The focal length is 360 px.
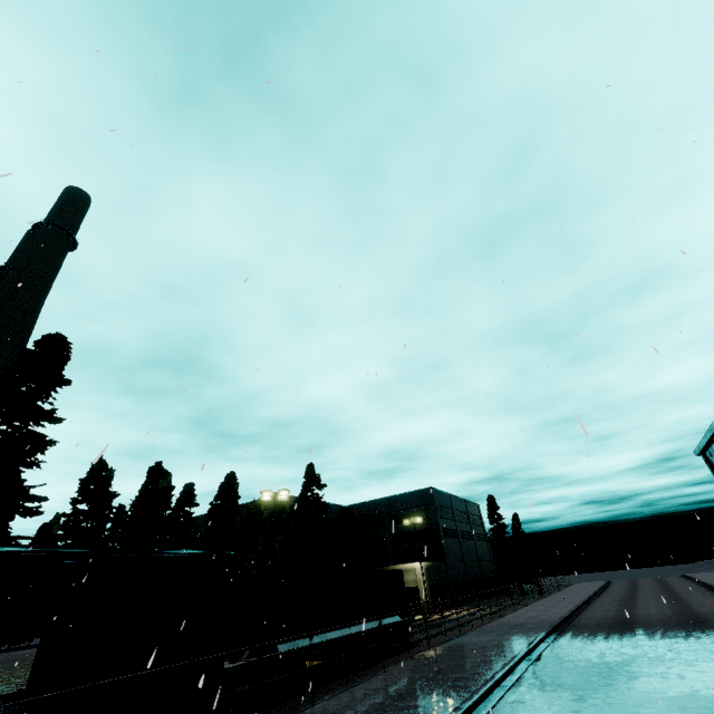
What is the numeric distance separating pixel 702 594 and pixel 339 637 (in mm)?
40220

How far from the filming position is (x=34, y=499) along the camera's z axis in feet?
59.9

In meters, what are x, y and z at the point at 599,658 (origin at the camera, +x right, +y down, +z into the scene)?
(10.83, 13.47, 15.94)

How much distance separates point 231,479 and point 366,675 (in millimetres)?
27743

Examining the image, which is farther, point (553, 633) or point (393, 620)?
point (553, 633)

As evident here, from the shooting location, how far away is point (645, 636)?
63.5ft

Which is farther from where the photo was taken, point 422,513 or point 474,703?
point 422,513

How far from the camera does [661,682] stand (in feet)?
40.1

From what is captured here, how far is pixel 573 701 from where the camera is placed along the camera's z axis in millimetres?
11367

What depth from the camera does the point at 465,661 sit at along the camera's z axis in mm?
16844

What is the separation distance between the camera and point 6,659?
880 inches

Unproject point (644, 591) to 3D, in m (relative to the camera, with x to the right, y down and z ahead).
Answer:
(34.53, 28.22, 42.91)

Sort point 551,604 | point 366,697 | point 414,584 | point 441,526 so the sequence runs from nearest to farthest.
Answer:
point 366,697 → point 551,604 → point 414,584 → point 441,526

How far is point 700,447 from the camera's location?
49.6 m

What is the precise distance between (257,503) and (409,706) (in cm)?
3717

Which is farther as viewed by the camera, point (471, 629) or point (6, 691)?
point (471, 629)

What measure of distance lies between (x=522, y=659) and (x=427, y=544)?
37.8m

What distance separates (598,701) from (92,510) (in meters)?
44.2

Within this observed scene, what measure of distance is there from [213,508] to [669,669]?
3717 centimetres

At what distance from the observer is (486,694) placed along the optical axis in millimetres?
12320

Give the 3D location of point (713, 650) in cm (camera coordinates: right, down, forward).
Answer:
(1524, 1257, 1527)

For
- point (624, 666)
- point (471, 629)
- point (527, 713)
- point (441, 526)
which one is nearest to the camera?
point (527, 713)

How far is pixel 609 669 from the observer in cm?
1418
